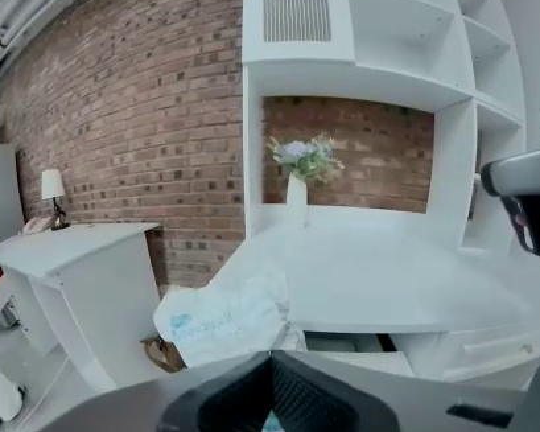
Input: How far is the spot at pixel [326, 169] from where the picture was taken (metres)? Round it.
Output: The camera is 0.62 metres from the spot at pixel [326, 169].
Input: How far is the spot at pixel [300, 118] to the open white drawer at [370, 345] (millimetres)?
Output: It comes to 847 millimetres.
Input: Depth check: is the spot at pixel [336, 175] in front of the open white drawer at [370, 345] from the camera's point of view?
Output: no
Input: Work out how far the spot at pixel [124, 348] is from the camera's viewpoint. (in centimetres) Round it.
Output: Roughly 63 centimetres.
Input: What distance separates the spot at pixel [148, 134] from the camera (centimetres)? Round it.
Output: It's about 89 centimetres away.
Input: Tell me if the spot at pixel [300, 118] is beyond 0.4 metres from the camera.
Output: yes
